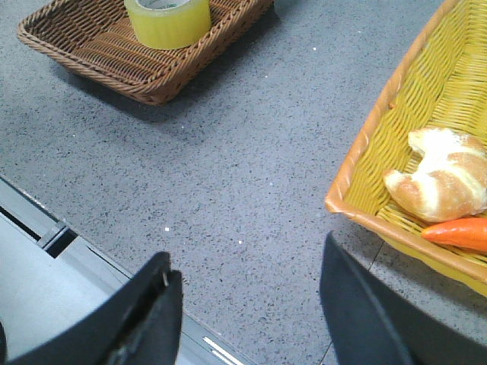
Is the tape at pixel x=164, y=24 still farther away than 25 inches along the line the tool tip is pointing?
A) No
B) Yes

A)

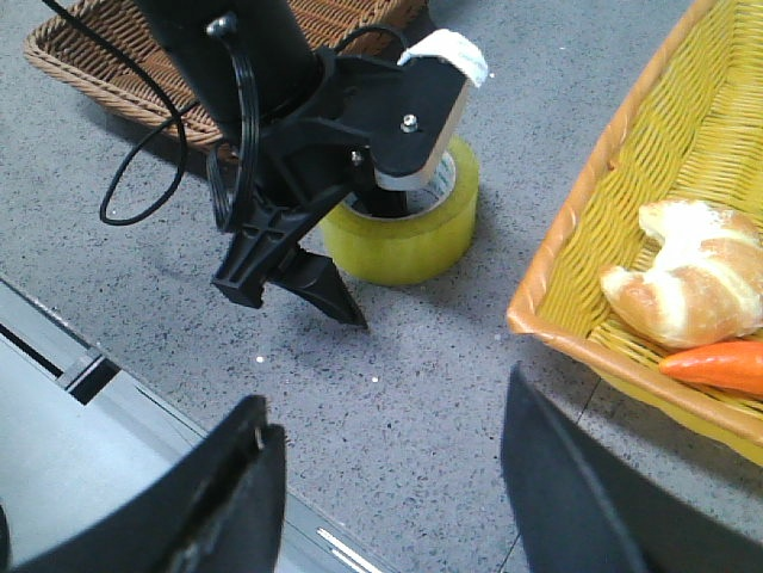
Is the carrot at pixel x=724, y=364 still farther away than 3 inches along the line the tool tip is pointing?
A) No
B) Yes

B)

